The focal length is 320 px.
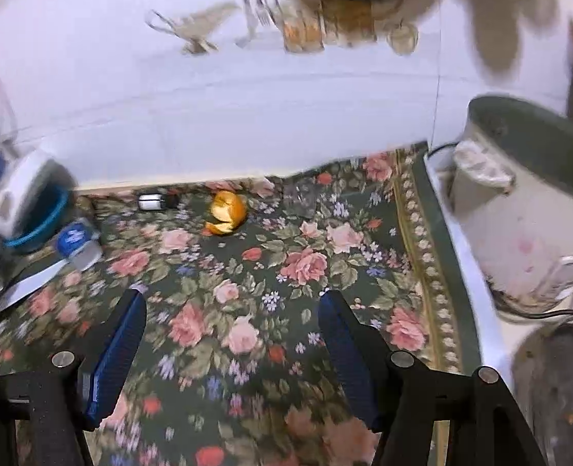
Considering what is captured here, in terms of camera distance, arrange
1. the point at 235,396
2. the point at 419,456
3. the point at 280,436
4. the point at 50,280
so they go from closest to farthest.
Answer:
the point at 419,456 < the point at 280,436 < the point at 235,396 < the point at 50,280

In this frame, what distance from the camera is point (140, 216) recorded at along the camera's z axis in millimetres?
496

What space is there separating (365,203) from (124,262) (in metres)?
0.367

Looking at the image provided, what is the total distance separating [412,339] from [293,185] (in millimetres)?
282

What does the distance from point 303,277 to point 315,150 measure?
193mm

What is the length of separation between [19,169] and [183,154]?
27.9cm

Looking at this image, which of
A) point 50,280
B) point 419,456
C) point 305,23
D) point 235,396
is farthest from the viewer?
point 50,280

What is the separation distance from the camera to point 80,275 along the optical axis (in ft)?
1.331

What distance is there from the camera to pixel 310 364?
1.010 ft

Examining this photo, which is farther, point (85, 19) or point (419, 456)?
point (85, 19)

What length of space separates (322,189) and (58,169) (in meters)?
0.502

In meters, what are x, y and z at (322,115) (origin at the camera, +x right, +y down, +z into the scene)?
(0.054, -0.163, 0.421)

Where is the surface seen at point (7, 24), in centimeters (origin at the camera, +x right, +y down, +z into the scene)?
(-44.2, -34.9, 27.6)

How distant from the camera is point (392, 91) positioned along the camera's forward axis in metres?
0.387

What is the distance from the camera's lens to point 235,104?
414 millimetres

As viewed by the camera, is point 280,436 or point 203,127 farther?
point 203,127

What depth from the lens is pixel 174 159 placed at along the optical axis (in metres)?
0.481

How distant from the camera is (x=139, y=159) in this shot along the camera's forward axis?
18.94 inches

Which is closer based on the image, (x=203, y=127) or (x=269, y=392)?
(x=269, y=392)

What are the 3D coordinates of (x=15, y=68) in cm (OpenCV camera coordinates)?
(-45.6, -28.8, 33.6)

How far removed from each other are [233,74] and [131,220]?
0.297 meters

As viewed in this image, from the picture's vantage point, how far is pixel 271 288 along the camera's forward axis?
38.1 centimetres

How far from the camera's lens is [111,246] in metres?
0.447
